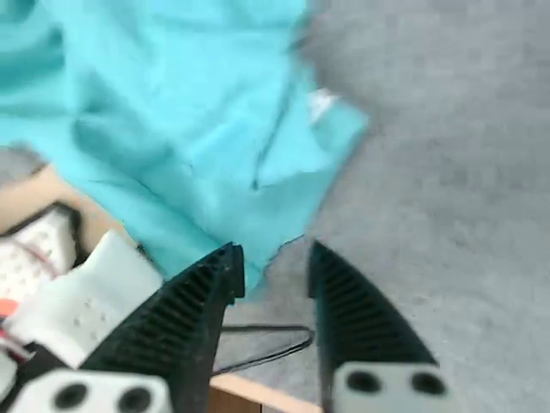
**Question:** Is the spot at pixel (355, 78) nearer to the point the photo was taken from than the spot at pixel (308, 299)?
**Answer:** Yes

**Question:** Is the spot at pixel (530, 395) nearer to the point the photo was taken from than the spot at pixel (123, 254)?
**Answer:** No

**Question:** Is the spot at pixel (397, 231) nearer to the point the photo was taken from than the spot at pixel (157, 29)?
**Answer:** No

